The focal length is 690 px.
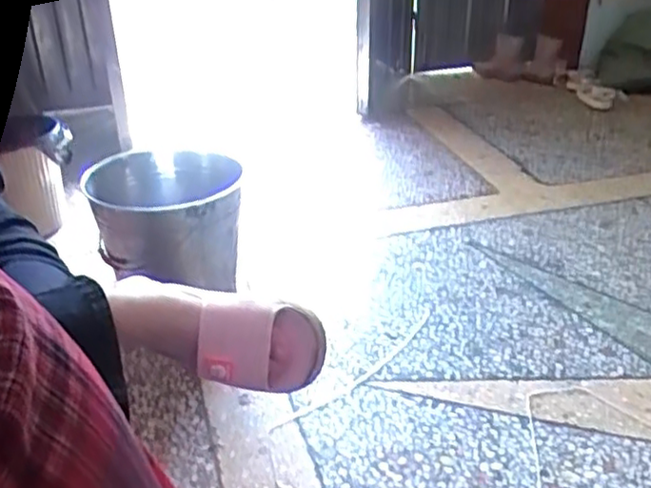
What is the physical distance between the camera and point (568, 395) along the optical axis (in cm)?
131.6

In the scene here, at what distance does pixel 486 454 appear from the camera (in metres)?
1.195

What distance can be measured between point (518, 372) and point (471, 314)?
218 millimetres

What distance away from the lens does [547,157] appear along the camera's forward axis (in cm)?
241.2

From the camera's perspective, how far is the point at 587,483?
1.141 meters

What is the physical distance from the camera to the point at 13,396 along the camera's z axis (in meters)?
0.200

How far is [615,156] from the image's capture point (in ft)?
8.050

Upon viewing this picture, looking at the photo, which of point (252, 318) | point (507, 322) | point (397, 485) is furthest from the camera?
point (507, 322)

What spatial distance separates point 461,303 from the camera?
5.240ft

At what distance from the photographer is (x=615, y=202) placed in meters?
2.059

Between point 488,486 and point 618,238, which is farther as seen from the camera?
point 618,238

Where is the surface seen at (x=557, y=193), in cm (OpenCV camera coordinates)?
(73.1, -16.1, 218.8)

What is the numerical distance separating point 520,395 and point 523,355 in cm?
13.3

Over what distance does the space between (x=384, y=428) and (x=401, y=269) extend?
1.798 feet

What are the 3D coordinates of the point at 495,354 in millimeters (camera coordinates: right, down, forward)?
(352, 228, 1437)

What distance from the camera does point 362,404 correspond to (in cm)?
131.2

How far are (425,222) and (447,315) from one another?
49.5 centimetres

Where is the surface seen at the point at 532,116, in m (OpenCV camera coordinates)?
(0.740, -0.454, 2.478)

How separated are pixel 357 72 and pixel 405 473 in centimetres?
200.0

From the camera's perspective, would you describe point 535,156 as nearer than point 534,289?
No

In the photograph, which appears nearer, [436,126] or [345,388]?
[345,388]

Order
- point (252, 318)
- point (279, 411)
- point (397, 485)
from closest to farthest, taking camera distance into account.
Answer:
point (252, 318), point (397, 485), point (279, 411)

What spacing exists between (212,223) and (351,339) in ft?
1.254
